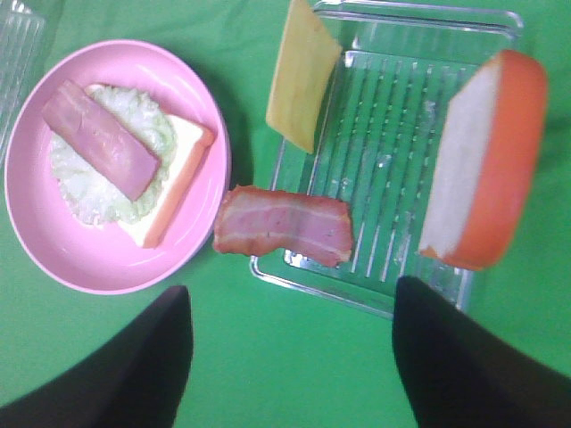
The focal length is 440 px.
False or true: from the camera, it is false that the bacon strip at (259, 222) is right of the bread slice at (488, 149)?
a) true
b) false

a)

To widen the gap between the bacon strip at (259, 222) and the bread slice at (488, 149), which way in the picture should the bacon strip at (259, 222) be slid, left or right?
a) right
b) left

b)

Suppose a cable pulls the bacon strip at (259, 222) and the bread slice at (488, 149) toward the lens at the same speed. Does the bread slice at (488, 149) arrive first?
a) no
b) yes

b)

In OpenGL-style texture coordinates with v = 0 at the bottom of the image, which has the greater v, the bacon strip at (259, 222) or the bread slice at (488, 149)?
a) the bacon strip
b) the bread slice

b)

